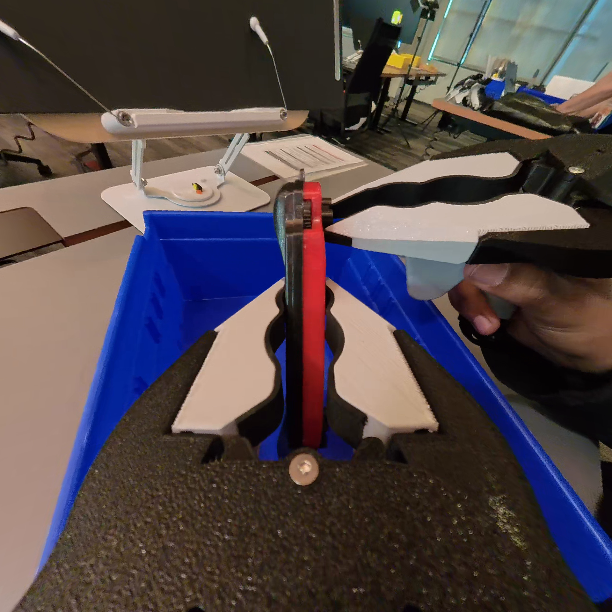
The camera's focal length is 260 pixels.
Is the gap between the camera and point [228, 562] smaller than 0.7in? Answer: No
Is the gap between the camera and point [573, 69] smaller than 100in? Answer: No
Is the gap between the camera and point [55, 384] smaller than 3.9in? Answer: No
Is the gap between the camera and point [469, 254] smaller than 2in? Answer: No
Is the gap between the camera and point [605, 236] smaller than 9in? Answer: Yes
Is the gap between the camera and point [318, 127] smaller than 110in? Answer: Yes
